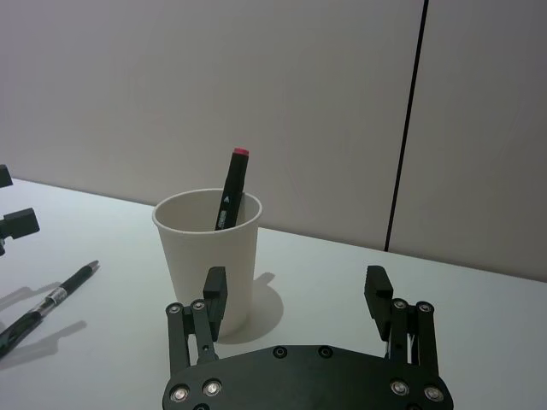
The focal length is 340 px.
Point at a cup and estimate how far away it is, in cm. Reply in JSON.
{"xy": [185, 217], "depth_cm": 30.4}
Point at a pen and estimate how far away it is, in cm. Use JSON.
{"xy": [71, 286], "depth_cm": 34.4}
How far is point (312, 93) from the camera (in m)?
0.40
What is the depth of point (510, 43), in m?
0.31
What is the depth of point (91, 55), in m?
0.49
